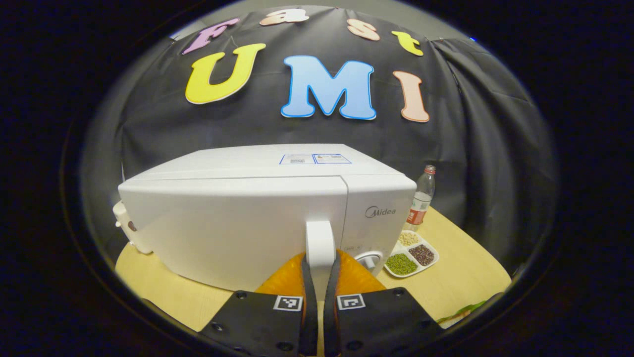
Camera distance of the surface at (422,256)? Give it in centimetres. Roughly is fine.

roughly 30 centimetres

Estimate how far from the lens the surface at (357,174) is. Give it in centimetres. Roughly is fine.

roughly 15 centimetres

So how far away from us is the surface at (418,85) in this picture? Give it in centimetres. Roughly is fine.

roughly 52 centimetres

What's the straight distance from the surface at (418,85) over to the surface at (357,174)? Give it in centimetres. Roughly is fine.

roughly 80 centimetres

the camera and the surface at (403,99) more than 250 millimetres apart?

yes

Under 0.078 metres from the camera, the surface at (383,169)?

no

